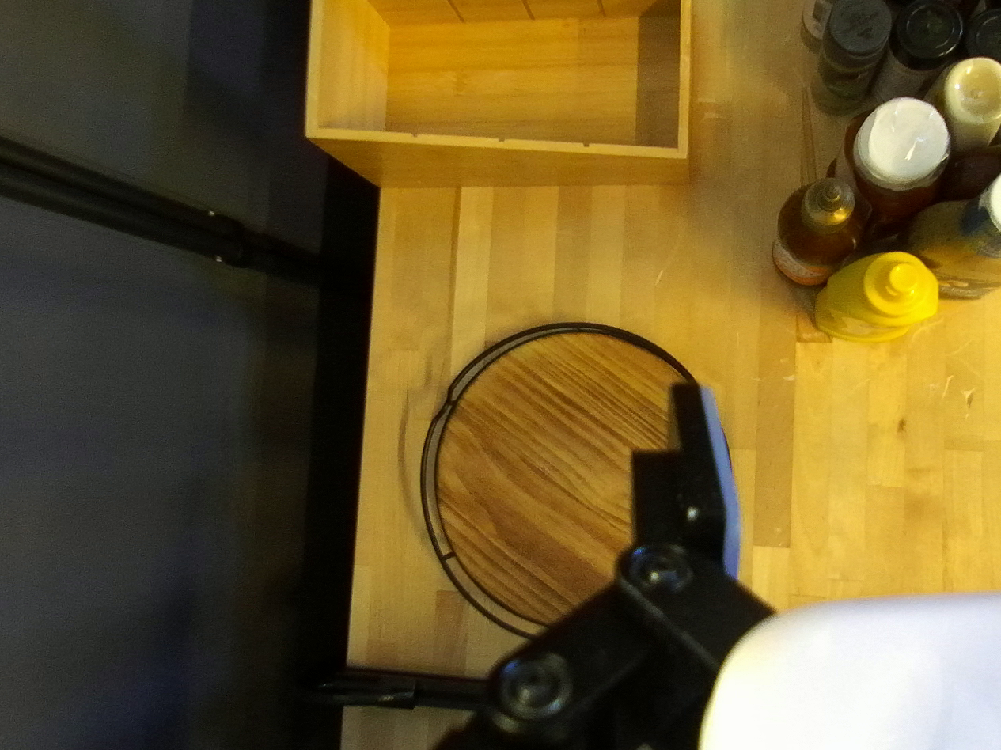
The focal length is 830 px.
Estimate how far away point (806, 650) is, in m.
0.076
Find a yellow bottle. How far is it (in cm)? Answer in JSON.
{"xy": [878, 295], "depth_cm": 51.7}
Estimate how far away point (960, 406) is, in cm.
63.4
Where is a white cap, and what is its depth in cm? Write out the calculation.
Location: (900, 149)
Opposite edges: (876, 183), (929, 104)
Apparent span = √((929 − 876)² + (183 − 104)²) = 95 px
Physical span ≈ 5.8 cm
Distance from the camera = focal length × physical span / apparent span = 830 × 5.8 / 95 = 50.7 cm
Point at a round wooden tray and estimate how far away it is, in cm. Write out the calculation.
Location: (556, 405)
Opposite edges: (478, 608), (595, 324)
Apparent span = √((595 − 478)² + (608 − 324)²) = 307 px
Physical span ≈ 24.1 cm
Distance from the camera = focal length × physical span / apparent span = 830 × 24.1 / 307 = 65.2 cm
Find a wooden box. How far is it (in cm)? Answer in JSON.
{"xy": [498, 76], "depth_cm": 70.1}
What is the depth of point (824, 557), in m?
0.639
